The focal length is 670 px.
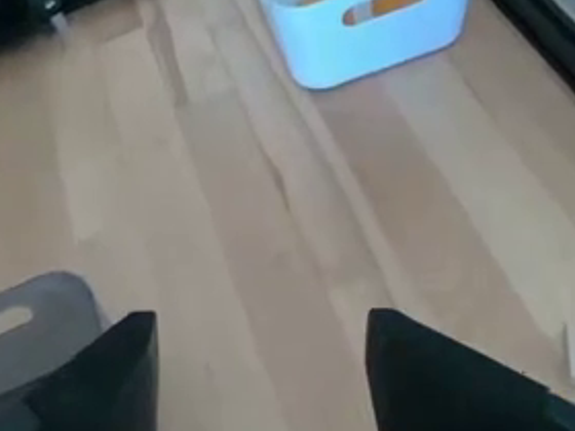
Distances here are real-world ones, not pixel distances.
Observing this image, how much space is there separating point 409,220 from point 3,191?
0.294 m

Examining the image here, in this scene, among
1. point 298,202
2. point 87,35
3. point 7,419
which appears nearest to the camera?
point 7,419

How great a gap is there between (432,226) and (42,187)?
276 millimetres

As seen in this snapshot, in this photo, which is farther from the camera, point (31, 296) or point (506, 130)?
point (506, 130)

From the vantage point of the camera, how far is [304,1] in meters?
0.521

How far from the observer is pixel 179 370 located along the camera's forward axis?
376 millimetres

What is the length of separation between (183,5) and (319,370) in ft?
1.128

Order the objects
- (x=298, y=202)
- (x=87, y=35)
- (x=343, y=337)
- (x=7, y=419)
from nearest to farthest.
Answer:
(x=7, y=419), (x=343, y=337), (x=298, y=202), (x=87, y=35)

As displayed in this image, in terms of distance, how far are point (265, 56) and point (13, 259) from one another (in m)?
0.240

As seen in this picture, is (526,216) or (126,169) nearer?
(526,216)

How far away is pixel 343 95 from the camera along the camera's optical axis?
18.63 inches

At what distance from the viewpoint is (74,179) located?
471 millimetres

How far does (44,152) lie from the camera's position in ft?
1.611

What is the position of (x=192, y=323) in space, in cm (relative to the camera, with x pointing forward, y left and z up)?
(39.2, 5.8, -6.5)

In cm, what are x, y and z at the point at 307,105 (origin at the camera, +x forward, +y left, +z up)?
(47.3, -1.2, 7.7)

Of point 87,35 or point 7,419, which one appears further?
point 87,35

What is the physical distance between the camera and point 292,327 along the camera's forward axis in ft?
1.250

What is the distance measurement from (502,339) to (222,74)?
0.277m

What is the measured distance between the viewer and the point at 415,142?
440 millimetres

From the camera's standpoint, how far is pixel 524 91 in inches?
17.71

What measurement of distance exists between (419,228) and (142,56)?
0.890ft

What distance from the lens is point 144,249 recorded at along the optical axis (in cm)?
42.7

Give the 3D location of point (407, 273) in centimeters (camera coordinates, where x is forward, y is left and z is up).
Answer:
(38.9, -6.7, -3.4)
